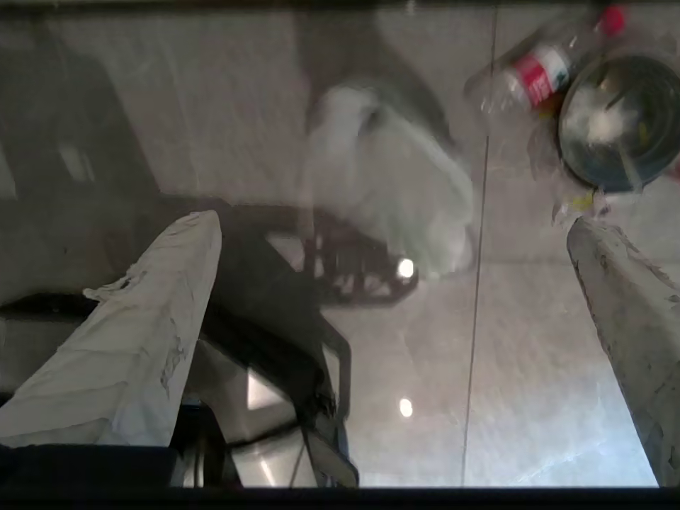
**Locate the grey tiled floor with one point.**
(x=400, y=440)

